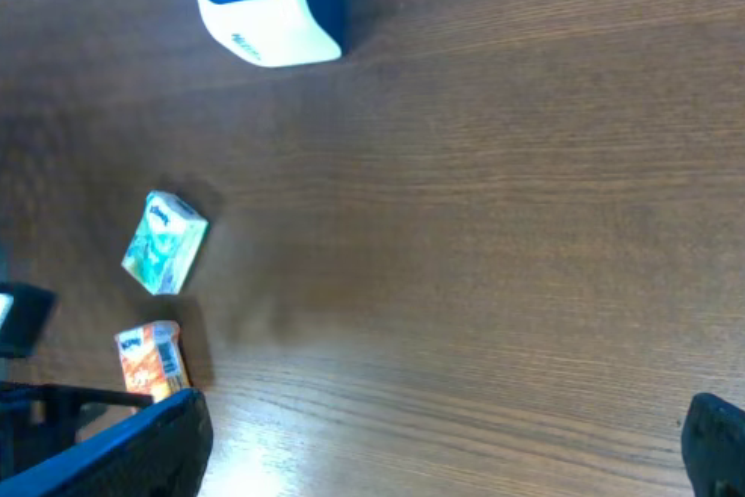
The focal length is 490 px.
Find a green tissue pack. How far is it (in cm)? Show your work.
Position in the image: (157, 260)
Endpoints: (145, 287), (182, 201)
Size in the image = sqrt((182 - 145)**2 + (287 - 201)**2) = 94 px
True size ~ 7.8 cm
Distance = focal length * true size / size in the image = 490 * 7.8 / 94 = 40.7 cm
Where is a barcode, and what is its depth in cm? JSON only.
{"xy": [165, 346], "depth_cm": 41.7}
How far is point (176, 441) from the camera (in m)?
0.083
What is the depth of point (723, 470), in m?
0.082
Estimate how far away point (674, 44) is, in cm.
28.7
